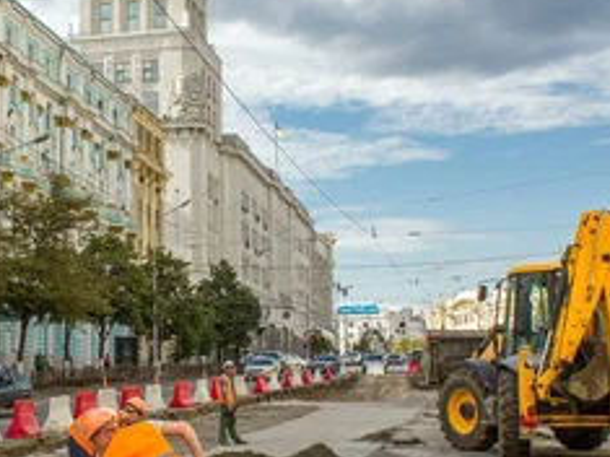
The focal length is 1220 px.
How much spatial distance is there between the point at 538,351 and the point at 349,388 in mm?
42475

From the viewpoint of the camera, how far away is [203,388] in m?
39.3

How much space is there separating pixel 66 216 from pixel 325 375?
70.4 ft

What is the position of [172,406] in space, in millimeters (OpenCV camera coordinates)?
(-3982, 5349, 36329)

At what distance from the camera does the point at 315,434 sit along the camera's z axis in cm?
2710

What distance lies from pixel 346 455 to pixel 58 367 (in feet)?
154

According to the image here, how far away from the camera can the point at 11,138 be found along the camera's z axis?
60.4m

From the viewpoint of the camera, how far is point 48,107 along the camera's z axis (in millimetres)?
66221

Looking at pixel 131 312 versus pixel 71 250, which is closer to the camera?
pixel 71 250

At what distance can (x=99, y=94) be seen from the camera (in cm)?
7683

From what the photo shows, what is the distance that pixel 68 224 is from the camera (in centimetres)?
5117

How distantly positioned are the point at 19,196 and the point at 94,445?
44838 millimetres

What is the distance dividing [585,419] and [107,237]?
153ft

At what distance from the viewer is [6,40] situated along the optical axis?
60.8 metres

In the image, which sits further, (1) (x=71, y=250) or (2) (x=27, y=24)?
(2) (x=27, y=24)

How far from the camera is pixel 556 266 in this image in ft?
65.1

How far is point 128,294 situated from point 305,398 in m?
19.2

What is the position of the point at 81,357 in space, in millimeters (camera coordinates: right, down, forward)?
(-13526, 7787, 72841)

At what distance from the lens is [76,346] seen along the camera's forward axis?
7210 centimetres

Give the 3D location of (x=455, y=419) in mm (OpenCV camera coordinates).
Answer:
(2561, 3279, 21173)
